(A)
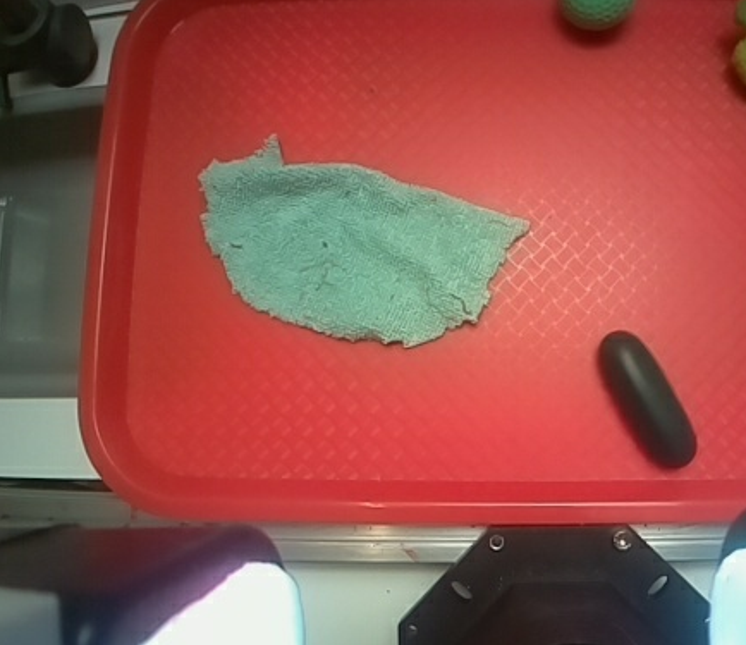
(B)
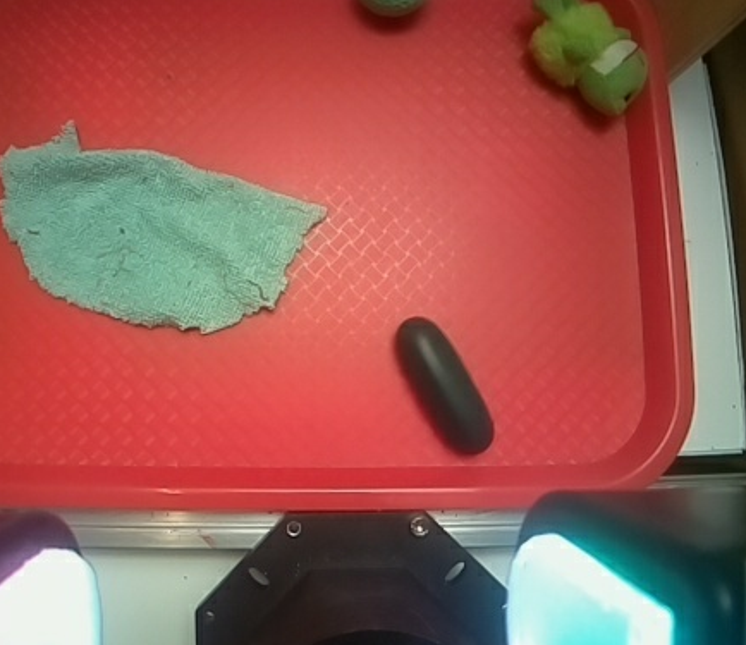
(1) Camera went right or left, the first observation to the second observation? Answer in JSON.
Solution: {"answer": "right"}
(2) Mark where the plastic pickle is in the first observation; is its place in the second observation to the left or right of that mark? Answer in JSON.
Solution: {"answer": "left"}
